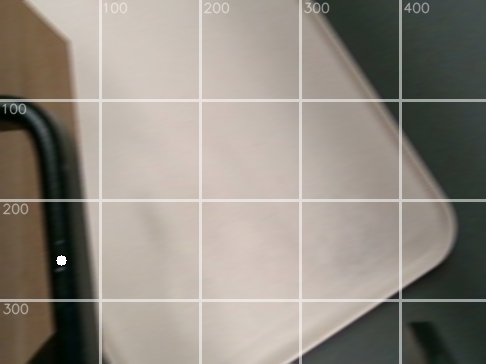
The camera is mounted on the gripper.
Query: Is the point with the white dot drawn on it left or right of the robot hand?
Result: Left.
